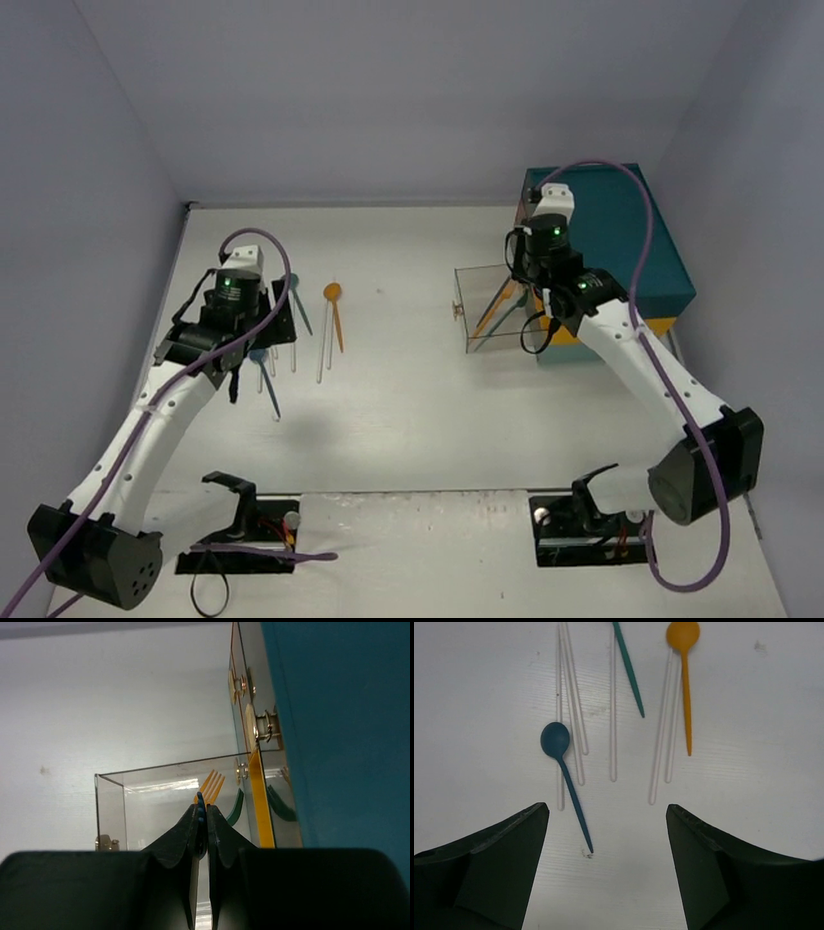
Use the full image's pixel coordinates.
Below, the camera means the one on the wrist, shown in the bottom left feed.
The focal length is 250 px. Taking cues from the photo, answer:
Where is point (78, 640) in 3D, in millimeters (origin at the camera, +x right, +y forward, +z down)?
(-229, 458, -247)

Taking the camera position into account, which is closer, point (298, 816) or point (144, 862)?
point (144, 862)

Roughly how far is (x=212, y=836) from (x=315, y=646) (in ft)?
0.500

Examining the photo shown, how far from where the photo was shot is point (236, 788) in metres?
0.386

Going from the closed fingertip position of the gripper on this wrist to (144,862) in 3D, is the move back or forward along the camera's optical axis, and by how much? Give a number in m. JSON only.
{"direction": "back", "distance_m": 0.109}

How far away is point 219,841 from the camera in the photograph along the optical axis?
3.48 inches

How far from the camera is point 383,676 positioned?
165mm

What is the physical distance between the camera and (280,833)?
0.189m

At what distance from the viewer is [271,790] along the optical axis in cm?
20.2

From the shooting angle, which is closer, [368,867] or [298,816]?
[368,867]

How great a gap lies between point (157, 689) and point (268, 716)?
29.1 centimetres

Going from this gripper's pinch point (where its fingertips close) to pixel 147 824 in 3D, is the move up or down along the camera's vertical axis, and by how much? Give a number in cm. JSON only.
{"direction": "down", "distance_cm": 5.4}

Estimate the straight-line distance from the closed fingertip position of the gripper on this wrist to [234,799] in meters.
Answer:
0.239

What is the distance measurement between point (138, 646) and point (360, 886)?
0.504 metres

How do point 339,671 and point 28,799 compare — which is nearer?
point 339,671

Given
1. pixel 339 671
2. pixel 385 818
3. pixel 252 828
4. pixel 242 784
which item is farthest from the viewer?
pixel 242 784

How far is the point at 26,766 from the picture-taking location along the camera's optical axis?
409mm

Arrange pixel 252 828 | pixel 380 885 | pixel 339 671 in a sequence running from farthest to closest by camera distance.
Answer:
pixel 252 828 > pixel 339 671 > pixel 380 885

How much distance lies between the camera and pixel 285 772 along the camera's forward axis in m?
0.159

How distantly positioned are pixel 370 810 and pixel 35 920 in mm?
166

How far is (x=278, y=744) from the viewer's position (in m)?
0.170

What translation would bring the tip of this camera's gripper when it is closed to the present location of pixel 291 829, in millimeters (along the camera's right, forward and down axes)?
(57, 11, 14)

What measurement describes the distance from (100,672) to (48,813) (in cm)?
25.3

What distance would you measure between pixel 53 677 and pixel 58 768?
0.168 metres

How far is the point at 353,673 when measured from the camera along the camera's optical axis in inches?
6.55

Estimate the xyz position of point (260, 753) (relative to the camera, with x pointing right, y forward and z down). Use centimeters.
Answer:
(5.3, 23.1, -2.0)

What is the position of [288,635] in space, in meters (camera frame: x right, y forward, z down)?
(0.060, 0.175, -0.097)
